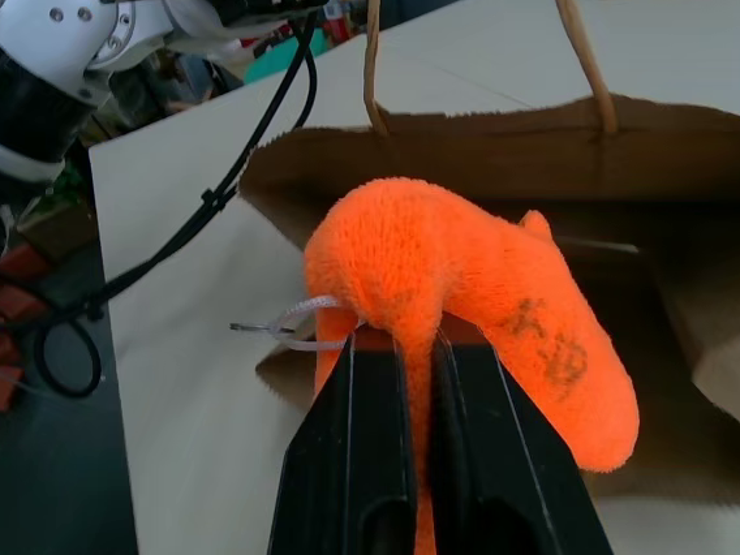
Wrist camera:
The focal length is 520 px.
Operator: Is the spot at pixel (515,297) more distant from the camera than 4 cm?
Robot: yes
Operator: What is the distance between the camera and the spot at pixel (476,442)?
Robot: The picture puts the spot at pixel (476,442) at a depth of 6.2 cm.
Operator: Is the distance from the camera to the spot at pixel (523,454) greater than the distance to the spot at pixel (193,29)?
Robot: no
